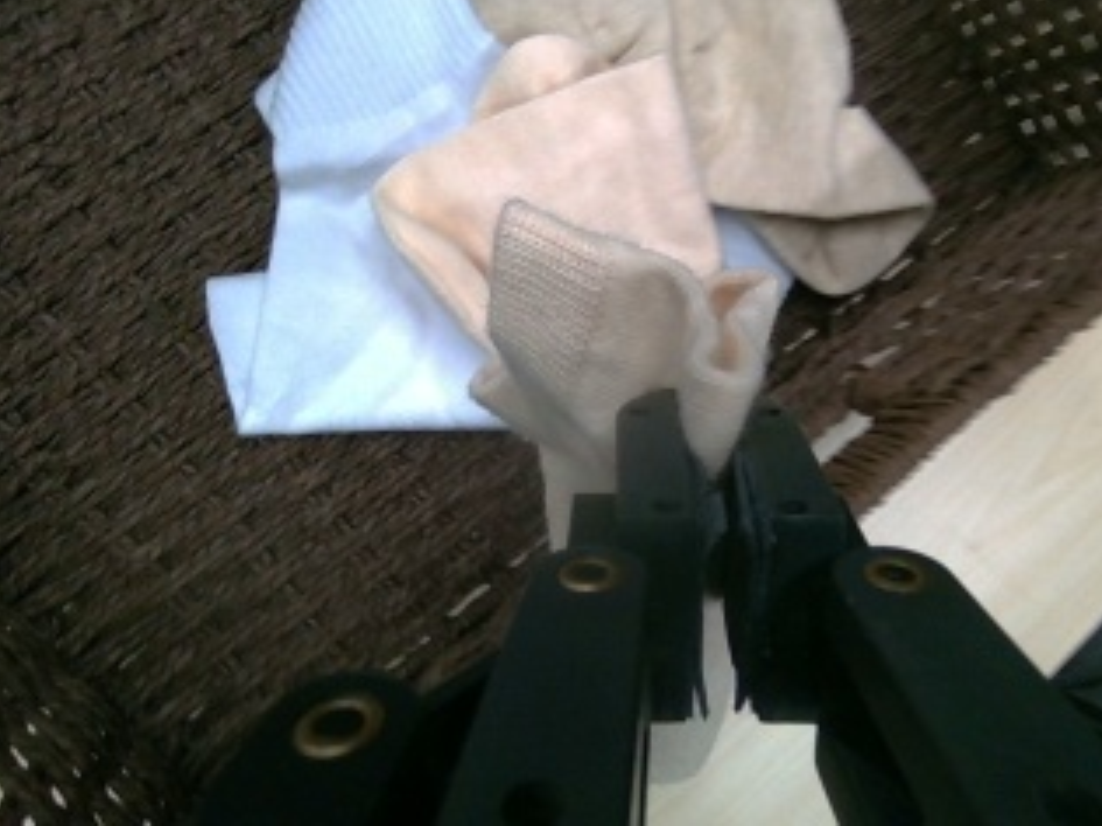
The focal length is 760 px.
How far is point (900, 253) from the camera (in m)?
0.29
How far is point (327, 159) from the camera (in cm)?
22.4
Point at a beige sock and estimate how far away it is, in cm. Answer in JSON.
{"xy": [578, 148], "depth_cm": 22.1}
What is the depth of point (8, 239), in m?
0.22
